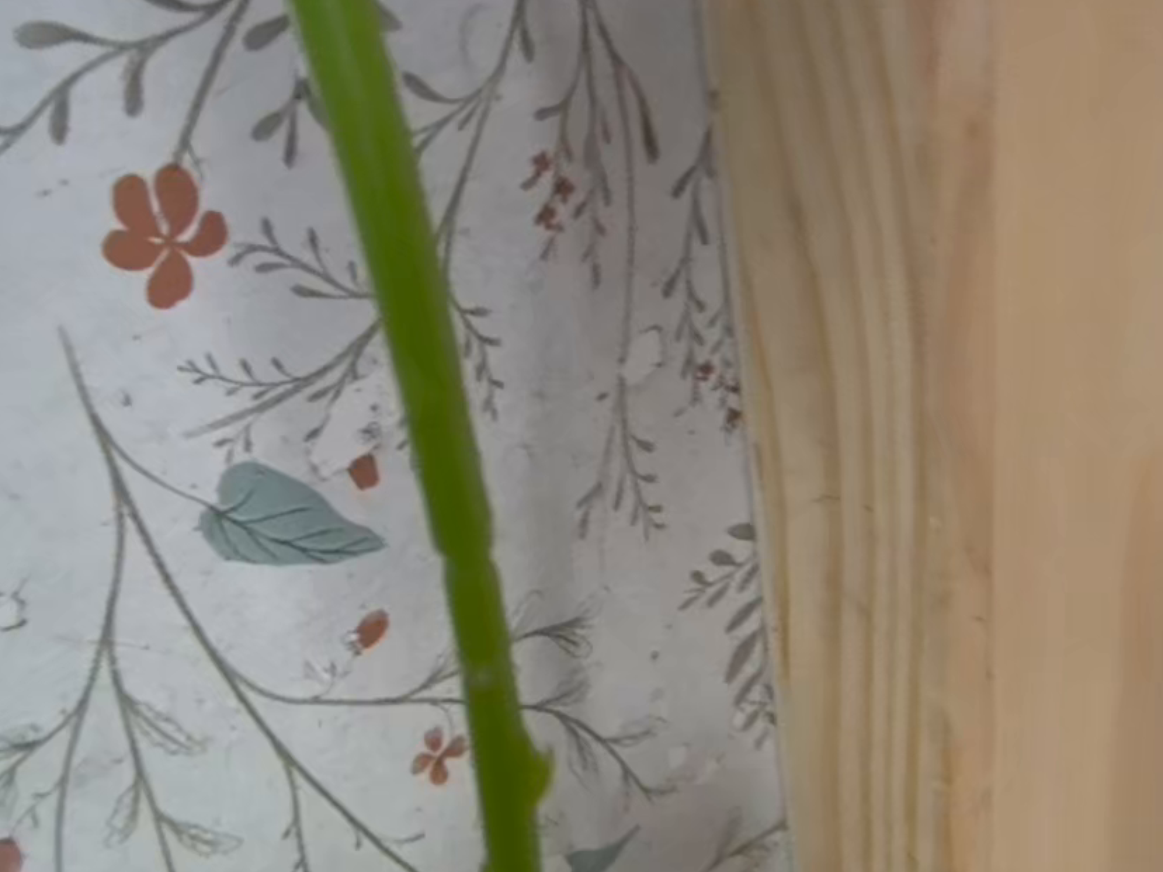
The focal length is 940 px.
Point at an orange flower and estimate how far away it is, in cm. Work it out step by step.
Location: (160, 236)
Opposite edges: (122, 269), (198, 192)
Size in the image = sqrt((198 - 122)^2 + (269 - 192)^2) = 108 px
Real size ≈ 1.6 cm
Distance from the camera = focal length * real size / size in the image = 940 * 1.6 / 108 = 13.9 cm
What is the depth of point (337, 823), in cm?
18.9
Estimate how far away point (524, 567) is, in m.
0.19
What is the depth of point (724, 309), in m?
0.20
